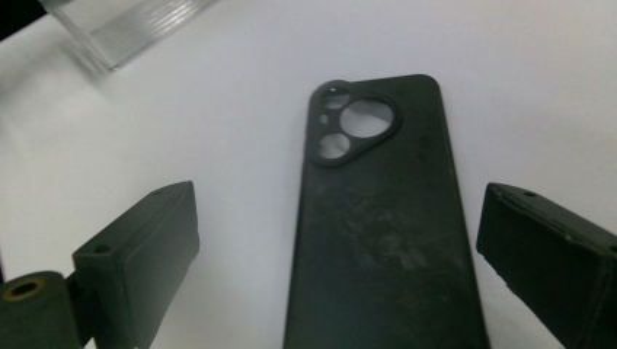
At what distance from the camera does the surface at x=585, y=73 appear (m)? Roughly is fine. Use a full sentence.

Along the camera's viewing axis, the surface at x=585, y=73 is 0.17 m out.

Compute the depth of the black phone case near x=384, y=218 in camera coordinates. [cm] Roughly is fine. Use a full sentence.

The camera sees the black phone case near x=384, y=218 at a depth of 15 cm.

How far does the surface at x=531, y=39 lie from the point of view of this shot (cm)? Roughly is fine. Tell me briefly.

The surface at x=531, y=39 is at a depth of 19 cm.

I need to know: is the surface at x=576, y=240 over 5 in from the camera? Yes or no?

No.

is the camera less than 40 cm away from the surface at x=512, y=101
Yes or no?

Yes.

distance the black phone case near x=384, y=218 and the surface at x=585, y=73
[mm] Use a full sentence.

The black phone case near x=384, y=218 and the surface at x=585, y=73 sit about 140 mm from each other.

